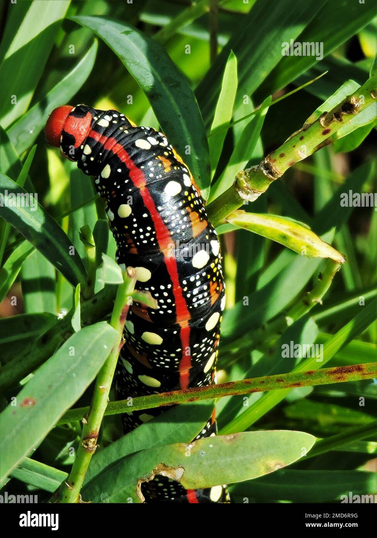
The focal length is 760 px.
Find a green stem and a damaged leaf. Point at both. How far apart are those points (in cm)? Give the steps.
Green stem: at (100, 394), depth ≈ 10.0 cm
Damaged leaf: at (203, 462), depth ≈ 11.7 cm
Offset across the image ≈ 1.9 cm
Depth offset = 11.7 - 10.0 = 1.7 cm
Total distance = √(offset across the image² + depth offset²) = √(1.9² + 1.7²) = 2.5 cm
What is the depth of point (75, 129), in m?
0.121
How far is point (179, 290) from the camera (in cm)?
12.6
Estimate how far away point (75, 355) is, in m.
0.097
